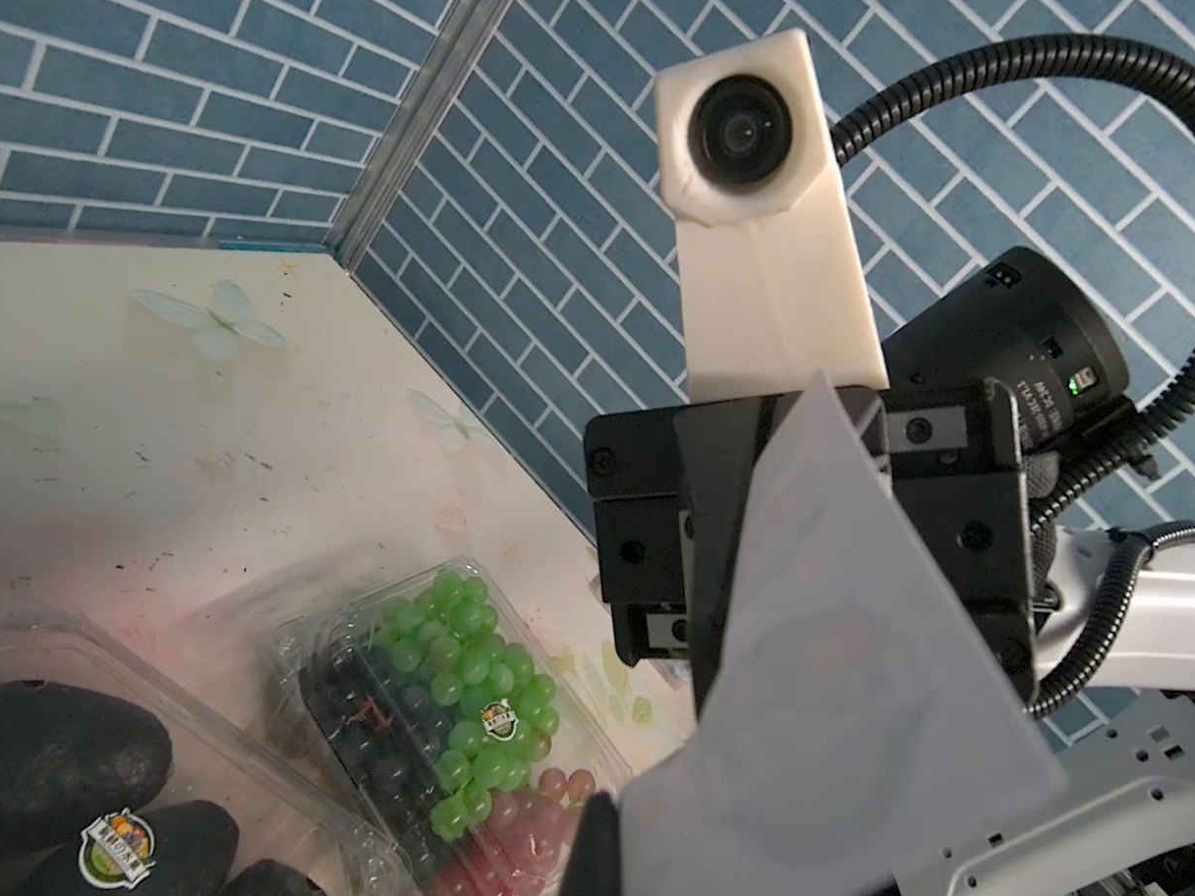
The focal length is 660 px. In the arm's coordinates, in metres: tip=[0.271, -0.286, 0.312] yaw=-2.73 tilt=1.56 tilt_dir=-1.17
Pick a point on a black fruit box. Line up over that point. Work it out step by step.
Black fruit box: pixel (52, 775)
Going straight down, the gripper lands: below the picture
Gap right in the picture ≈ -0.079 m
Gap up in the picture ≈ 0.098 m
Picture right, in the arm's axes = (cos(yaw), sin(yaw)) = (cos(-2.73), sin(-2.73)) = (-0.916, -0.400)
Picture up, in the arm's axes = (-sin(yaw), cos(yaw)) = (0.400, -0.916)
Move = gap right × picture right + gap up × picture up = -0.079 × (-0.916, -0.400) + 0.098 × (0.400, -0.916) = (0.112, -0.058) m
Goal = tip + move = (0.271, -0.286) + (0.112, -0.058) = (0.383, -0.344) m
Length of the move = √(0.112² + (-0.058)²) = 0.126 m
Lined up to begin with (within 0.02 m)? 0.126 ≥ 0.02, so no
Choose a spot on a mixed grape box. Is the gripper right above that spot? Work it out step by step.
Mixed grape box: pixel (451, 713)
Going straight down, the gripper lands: below the picture
Gap right in the picture ≈ 0.064 m
Gap up in the picture ≈ 0.190 m
Picture right, in the arm's axes = (cos(yaw), sin(yaw)) = (cos(-2.73), sin(-2.73)) = (-0.916, -0.400)
Picture up, in the arm's axes = (-sin(yaw), cos(yaw)) = (0.400, -0.916)
Move = gap right × picture right + gap up × picture up = 0.064 × (-0.916, -0.400) + 0.190 × (0.400, -0.916) = (0.017, -0.200) m
Goal = tip + move = (0.271, -0.286) + (0.017, -0.200) = (0.288, -0.486) m
Length of the move = √(0.017² + (-0.200)²) = 0.201 m
Lined up (within 0.02 m)? 0.201 ≥ 0.02, so no
